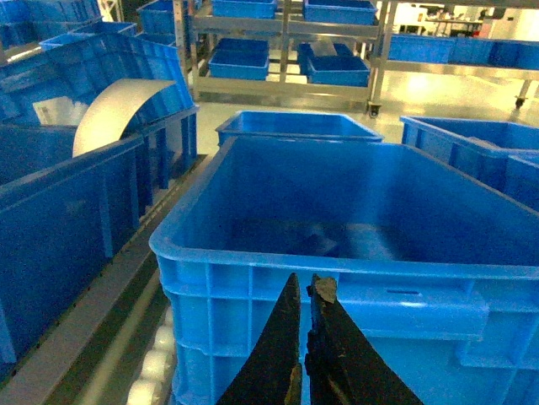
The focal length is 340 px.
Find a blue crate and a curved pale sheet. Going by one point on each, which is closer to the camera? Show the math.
Blue crate: pixel (440, 315), depth ≈ 20.2 cm
Curved pale sheet: pixel (111, 111), depth ≈ 52.6 cm
Depths: 20.2 < 52.6
Closer to the camera: blue crate
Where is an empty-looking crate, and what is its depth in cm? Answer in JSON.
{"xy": [338, 126], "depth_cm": 99.9}
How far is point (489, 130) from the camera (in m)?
1.020
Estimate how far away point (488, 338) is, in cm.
22.8
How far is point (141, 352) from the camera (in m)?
0.354
